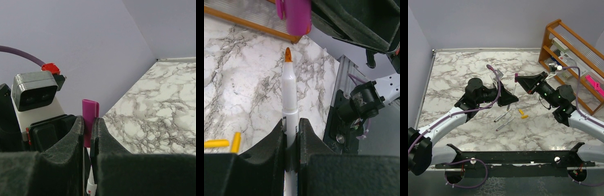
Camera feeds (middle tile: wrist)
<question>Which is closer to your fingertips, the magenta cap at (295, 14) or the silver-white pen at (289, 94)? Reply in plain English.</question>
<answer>Go with the silver-white pen.</answer>
